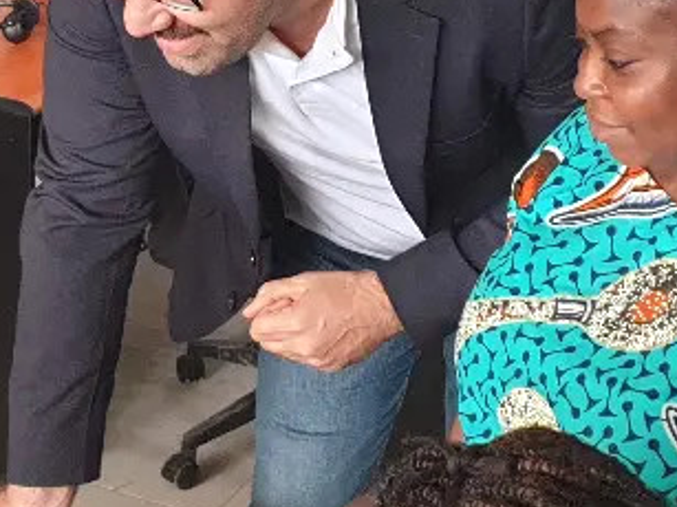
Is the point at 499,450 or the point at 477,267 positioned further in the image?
the point at 477,267

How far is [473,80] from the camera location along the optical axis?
2.06 metres

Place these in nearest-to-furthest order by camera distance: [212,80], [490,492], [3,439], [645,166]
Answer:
[490,492] → [645,166] → [212,80] → [3,439]

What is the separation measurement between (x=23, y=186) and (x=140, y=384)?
72 centimetres

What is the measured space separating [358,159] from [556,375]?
2.07 ft

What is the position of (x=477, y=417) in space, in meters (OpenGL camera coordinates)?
(0.12, -0.14, -1.64)

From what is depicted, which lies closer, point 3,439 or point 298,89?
point 298,89

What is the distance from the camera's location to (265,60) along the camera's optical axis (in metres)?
2.07

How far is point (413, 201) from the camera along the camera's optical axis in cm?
213

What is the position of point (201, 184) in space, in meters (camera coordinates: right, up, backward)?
(-0.16, 0.08, -2.22)

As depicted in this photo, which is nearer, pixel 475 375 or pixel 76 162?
pixel 475 375

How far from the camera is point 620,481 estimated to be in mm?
1262

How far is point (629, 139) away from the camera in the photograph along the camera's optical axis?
5.00 feet

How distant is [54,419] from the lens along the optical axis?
204cm

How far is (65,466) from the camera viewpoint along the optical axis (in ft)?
6.60

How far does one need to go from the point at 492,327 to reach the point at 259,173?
1.96ft

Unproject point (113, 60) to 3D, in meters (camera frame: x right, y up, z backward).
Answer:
(-0.25, 0.21, -2.07)

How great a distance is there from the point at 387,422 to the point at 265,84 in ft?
1.50

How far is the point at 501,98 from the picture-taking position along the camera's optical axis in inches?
82.9

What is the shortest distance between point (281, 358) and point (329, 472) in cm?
18

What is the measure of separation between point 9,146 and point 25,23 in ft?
1.06

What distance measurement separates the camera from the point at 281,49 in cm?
204

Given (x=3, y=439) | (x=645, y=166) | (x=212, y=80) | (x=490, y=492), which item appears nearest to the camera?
(x=490, y=492)
